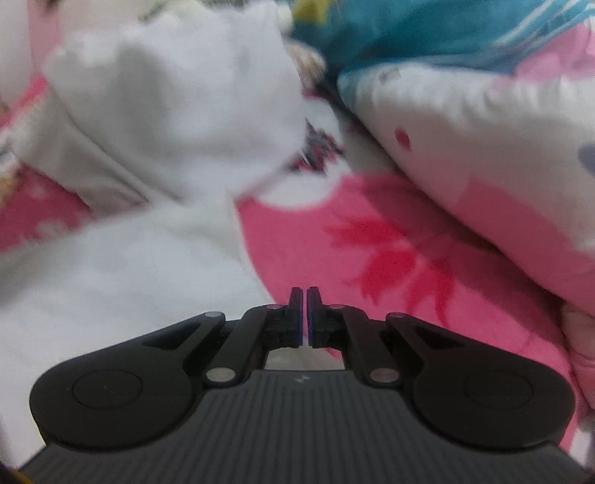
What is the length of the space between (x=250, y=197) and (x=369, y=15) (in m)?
0.242

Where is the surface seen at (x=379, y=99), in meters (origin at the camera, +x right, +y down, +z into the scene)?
(0.071, -0.125, 0.232)

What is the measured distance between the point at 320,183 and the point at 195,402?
23.7 cm

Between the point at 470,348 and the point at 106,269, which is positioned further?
the point at 106,269

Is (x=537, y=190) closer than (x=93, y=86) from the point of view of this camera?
Yes

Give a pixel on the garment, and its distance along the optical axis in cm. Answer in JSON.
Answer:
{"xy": [130, 268], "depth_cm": 18.1}

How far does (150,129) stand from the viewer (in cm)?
19.9

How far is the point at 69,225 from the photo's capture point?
7.56 inches

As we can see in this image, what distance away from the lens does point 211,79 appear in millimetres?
202

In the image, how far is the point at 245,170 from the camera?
0.218 m

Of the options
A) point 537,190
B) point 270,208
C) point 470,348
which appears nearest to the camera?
point 470,348

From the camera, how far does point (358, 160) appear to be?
29.9 cm

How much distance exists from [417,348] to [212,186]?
0.190 m

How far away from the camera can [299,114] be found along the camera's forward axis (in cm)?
23.3

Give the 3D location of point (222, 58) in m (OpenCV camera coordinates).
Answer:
(-0.072, -0.155, 0.204)

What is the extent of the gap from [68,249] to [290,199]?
20.9cm

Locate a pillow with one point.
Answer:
(483, 148)

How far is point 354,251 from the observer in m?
0.226

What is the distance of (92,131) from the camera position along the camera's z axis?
19.2cm
